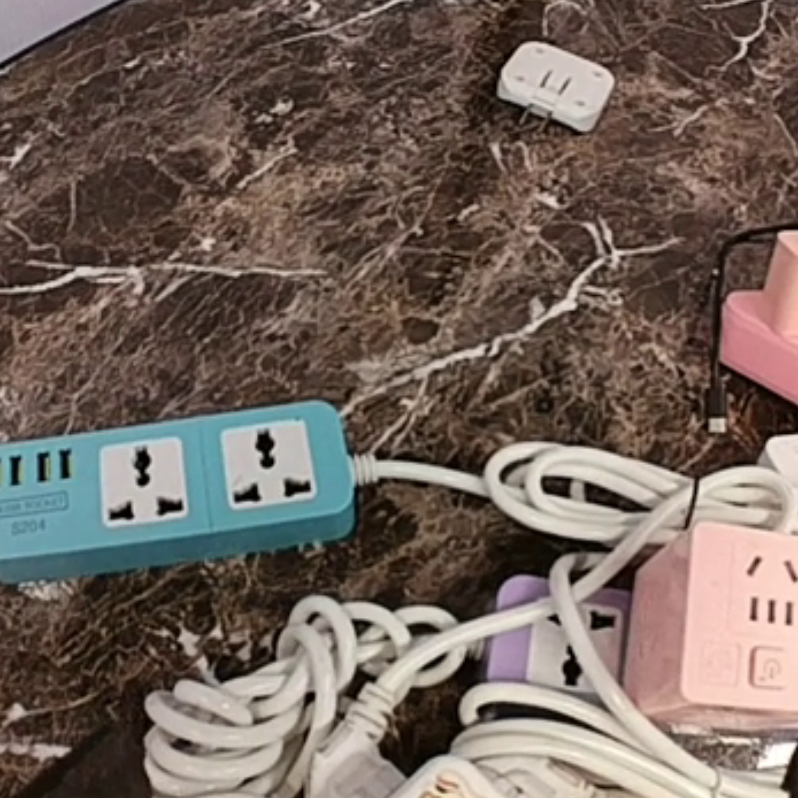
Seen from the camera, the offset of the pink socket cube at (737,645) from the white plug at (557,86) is 26 mm right, 252 mm down and 238 mm back.
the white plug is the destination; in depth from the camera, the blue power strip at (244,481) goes farther
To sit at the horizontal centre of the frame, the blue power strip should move right.
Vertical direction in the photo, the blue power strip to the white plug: up.
